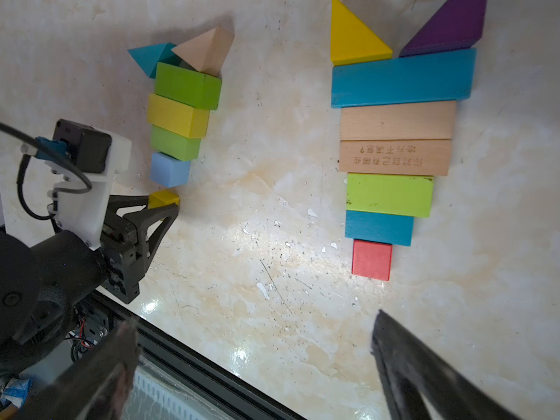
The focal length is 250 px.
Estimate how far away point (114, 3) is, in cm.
29.4
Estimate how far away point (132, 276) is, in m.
0.229
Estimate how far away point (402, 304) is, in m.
0.221
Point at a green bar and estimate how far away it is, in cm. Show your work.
Location: (184, 85)
Endpoints: (156, 79), (219, 96)
Size in the image = √((219 - 156)² + (96 - 79)²) = 65 px
Real size ≈ 6.7 cm
Distance from the camera = focal length · real size / size in the image = 250 · 6.7 / 65 = 25.8 cm
